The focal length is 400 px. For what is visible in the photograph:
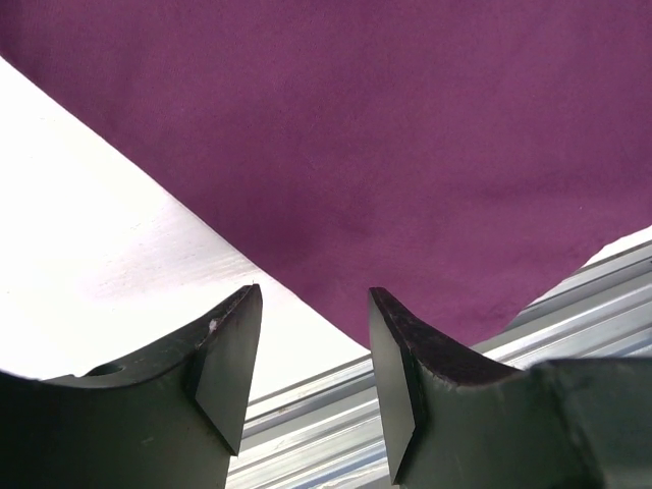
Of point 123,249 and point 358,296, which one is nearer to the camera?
point 123,249

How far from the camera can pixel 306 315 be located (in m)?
0.199

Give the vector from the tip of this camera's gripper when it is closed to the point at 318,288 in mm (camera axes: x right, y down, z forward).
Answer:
(1, 2, 42)

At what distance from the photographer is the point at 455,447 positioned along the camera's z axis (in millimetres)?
63

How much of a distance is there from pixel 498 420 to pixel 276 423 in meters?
0.213

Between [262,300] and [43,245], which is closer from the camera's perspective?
[43,245]

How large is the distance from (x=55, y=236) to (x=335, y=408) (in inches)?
6.92

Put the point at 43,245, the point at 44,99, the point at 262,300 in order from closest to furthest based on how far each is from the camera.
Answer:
the point at 44,99 → the point at 43,245 → the point at 262,300

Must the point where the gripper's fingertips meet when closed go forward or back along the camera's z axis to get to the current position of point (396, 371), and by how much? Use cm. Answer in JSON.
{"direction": "back", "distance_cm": 4.4}

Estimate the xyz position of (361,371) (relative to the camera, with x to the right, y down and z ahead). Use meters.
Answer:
(0.019, 0.070, 0.231)

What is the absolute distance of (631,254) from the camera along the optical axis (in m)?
0.243

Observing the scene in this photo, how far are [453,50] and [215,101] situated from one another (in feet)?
0.294

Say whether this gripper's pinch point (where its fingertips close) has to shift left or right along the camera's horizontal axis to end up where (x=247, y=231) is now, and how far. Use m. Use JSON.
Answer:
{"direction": "left", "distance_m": 0.028}

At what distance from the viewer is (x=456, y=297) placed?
8.48 inches

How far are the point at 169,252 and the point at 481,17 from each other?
150 mm

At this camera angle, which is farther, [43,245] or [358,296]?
[358,296]

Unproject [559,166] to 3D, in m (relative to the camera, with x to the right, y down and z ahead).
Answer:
(0.108, -0.039, 0.186)

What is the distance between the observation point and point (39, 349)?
17.1 cm

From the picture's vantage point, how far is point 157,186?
149 mm

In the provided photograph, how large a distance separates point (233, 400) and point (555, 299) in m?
0.217

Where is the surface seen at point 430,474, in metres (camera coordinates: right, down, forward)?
(0.020, 0.045, 0.079)

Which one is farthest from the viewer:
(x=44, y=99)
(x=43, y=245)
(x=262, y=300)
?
(x=262, y=300)

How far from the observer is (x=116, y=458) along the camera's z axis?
2.38 inches

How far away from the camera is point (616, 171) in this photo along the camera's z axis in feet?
0.635

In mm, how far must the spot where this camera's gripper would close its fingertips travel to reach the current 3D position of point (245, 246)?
40

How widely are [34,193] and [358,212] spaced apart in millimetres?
122

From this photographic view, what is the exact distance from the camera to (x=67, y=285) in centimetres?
16.0
